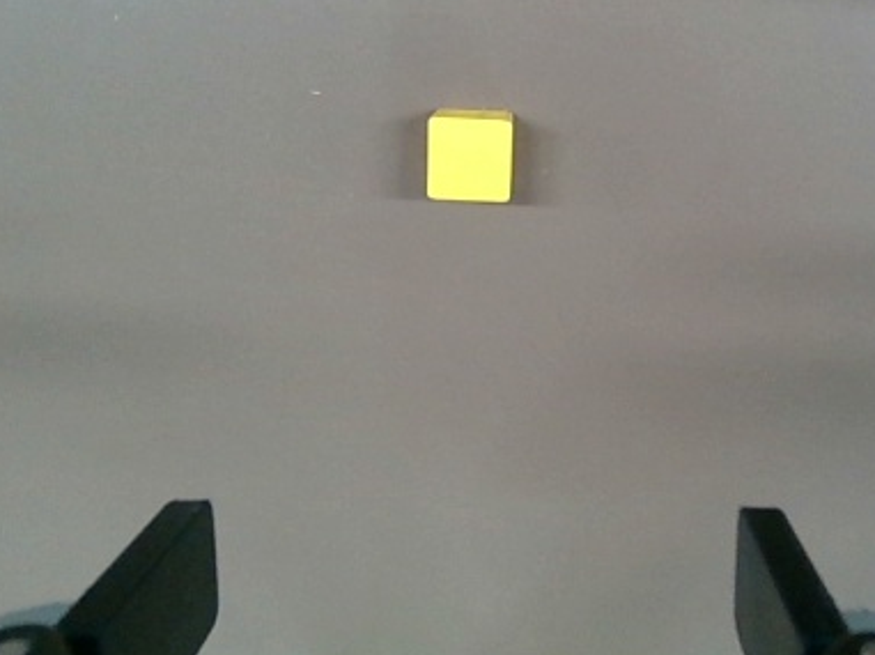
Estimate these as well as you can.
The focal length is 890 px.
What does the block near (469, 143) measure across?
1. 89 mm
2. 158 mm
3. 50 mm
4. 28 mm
3
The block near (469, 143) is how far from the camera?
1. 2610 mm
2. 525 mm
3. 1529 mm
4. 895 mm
2
